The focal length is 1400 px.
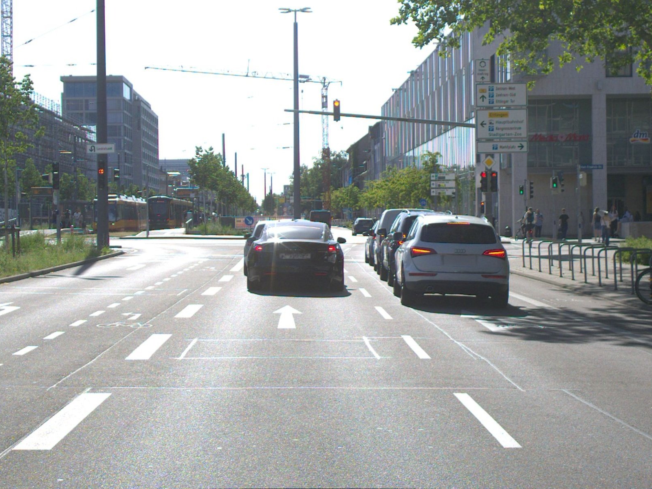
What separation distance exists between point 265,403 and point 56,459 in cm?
310

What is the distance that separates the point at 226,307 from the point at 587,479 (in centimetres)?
1564

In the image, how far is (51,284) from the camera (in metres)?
29.5

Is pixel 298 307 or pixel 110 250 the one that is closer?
pixel 298 307

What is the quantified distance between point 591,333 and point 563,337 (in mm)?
872

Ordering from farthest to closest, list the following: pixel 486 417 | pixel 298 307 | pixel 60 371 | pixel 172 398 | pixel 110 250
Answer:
pixel 110 250 > pixel 298 307 > pixel 60 371 > pixel 172 398 > pixel 486 417

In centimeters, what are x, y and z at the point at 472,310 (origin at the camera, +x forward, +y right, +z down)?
(2394, 251, 112)

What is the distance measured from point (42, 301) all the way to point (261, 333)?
7021 millimetres

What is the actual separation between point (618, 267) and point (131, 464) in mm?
32046

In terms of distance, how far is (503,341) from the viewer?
702 inches

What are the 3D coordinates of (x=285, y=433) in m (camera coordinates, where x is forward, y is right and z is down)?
(9.96, -0.29, 1.34)

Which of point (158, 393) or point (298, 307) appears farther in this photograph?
point (298, 307)

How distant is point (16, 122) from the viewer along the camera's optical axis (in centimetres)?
3987

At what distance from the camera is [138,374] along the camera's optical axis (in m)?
13.7

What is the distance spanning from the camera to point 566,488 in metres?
7.96

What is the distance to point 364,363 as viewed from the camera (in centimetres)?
1494

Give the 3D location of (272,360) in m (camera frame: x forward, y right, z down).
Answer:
(15.08, -0.58, 1.25)

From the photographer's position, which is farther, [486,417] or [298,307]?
[298,307]

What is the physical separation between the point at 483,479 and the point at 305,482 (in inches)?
41.7

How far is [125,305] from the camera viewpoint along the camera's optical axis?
23.3 metres

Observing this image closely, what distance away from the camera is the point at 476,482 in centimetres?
816

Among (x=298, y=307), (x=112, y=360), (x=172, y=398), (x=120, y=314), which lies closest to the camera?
(x=172, y=398)

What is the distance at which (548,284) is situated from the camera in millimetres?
33168
